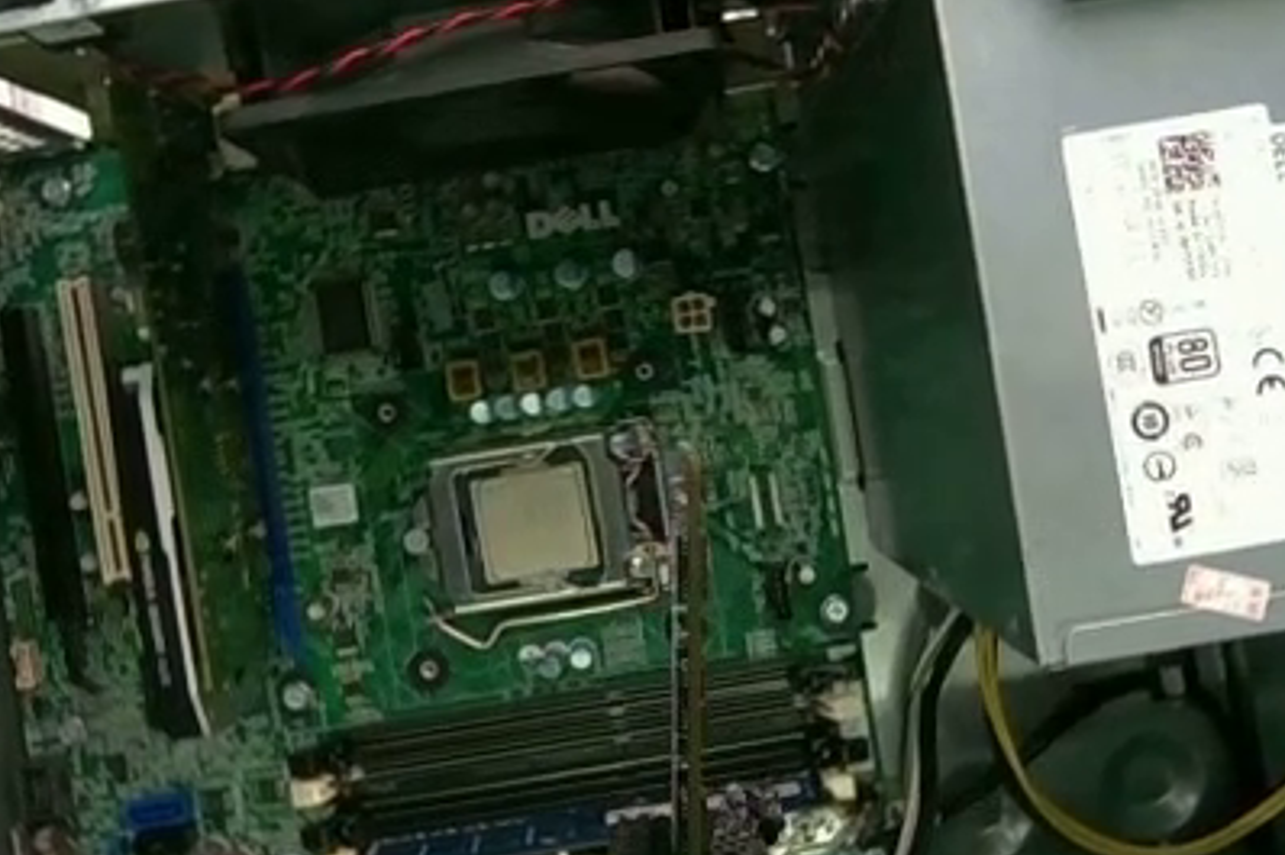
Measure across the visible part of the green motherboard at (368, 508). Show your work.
Real size ≈ 24.2 cm
Edge pixels: (0, 559), (832, 444)
Size in the image = sqrt((832 - 0)^2 + (559 - 444)^2) = 840 px
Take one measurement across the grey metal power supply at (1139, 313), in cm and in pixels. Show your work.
Real size ≈ 11.6 cm
Edge pixels: (1089, 2), (1193, 642)
Size in the image = sqrt((1193 - 1089)^2 + (642 - 2)^2) = 648 px
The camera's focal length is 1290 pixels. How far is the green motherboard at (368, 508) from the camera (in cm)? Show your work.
Distance = focal length * real size / size in the image = 1290 * 24.2 / 840 = 37.2 cm
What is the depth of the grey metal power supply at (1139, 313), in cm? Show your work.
Distance = focal length * real size / size in the image = 1290 * 11.6 / 648 = 23.1 cm
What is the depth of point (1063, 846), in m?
0.378
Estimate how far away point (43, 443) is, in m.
0.366
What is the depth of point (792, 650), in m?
0.368
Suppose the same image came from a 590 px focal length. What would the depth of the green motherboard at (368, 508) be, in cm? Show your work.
Distance = focal length * real size / size in the image = 590 * 24.2 / 840 = 17.0 cm
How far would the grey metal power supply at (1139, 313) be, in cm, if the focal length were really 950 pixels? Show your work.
Distance = focal length * real size / size in the image = 950 * 11.6 / 648 = 17.0 cm
